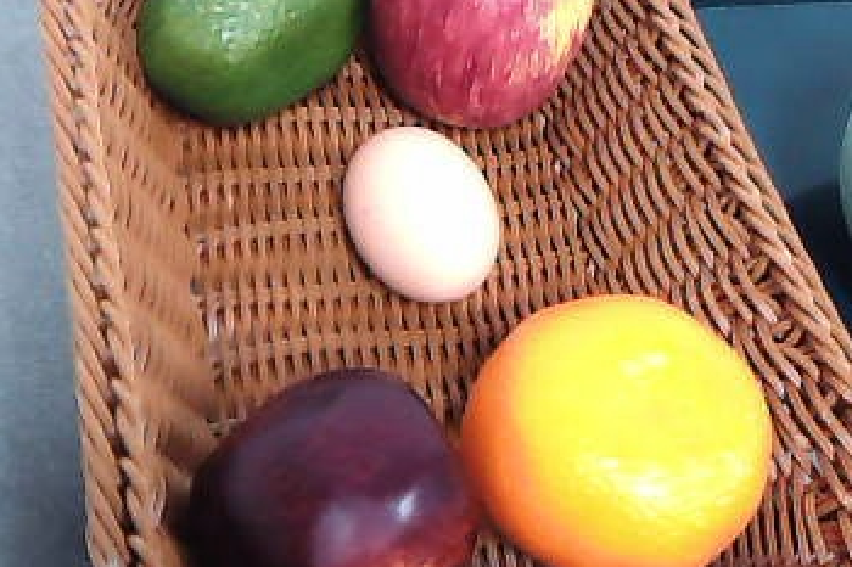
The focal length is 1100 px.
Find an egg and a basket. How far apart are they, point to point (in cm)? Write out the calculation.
Egg: at (424, 225), depth ≈ 31.7 cm
Basket: at (217, 281), depth ≈ 33.8 cm
Offset in the image plane ≈ 6.4 cm
Depth offset = 33.8 - 31.7 = 2.1 cm
Straight-line distance = √(offset in the image plane² + depth offset²) = √(6.4² + 2.1²) = 6.7 cm
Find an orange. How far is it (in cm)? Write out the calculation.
Position in the image: (619, 431)
Edge pixels: (481, 371), (756, 508)
Span in pixels = √((756 - 481)² + (508 - 371)²) = 307 px
Actual span ≈ 7.4 cm
Distance = focal length × actual span / span in pixels = 1100 × 7.4 / 307 = 26.5 cm
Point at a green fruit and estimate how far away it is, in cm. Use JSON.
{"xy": [251, 18], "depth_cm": 32.7}
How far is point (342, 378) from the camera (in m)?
0.27
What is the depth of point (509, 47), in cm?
33.4
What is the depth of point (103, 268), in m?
0.27
